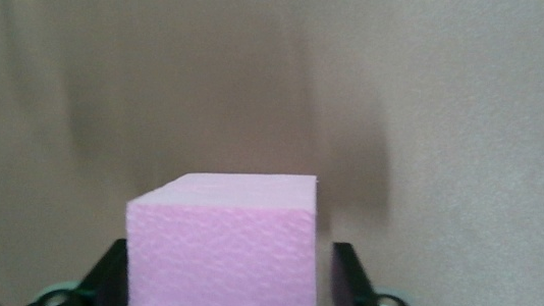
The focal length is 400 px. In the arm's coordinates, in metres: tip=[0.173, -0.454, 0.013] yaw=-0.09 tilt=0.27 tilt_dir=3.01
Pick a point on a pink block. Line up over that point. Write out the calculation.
Pink block: at (222, 242)
Spot straight below the gripper: (234, 268)
Gap right in the image ≈ 0.013 m, after correcting for the viewing angle (in raw pixels, the point is left of the landing spot)
Gap up in the image ≈ 0.030 m
Image right, in the arm's axes = (cos(yaw), sin(yaw)) = (cos(-0.09), sin(-0.09)) = (0.996, -0.090)
Image up, in the arm's axes = (-sin(yaw), cos(yaw)) = (0.090, 0.996)
Move = gap right × image right + gap up × image up = 0.013 × (0.996, -0.090) + 0.030 × (0.090, 0.996) = (0.016, 0.029) m
Target = tip + move = (0.173, -0.454) + (0.016, 0.029) = (0.189, -0.425) m
Length of the move = √(0.016² + 0.029²) = 0.033 m
Lined up already (within 0.02 m)? 0.033 ≥ 0.02, so no
